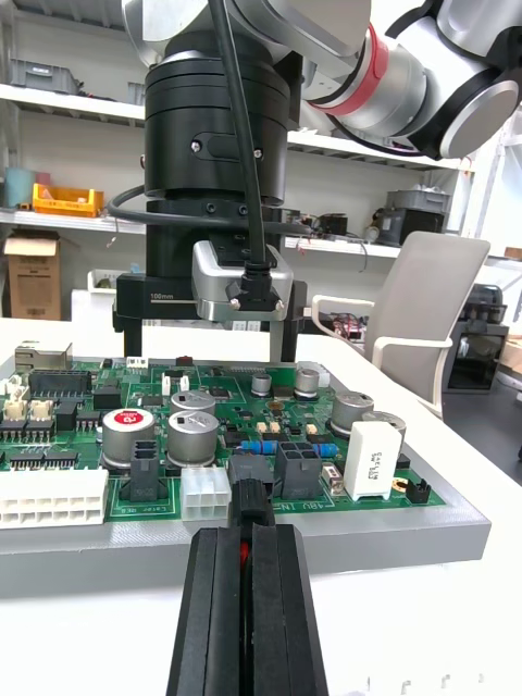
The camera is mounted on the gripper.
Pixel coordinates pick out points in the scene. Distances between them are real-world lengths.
- the spot at pixel (x=82, y=187)–the spot at pixel (x=413, y=532) distance: 281.8 centimeters
- the spot at pixel (x=129, y=126) depth beyond the spot at pixel (x=400, y=609): 230.8 centimeters
- the spot at pixel (x=82, y=187) camera range: 253.2 centimeters
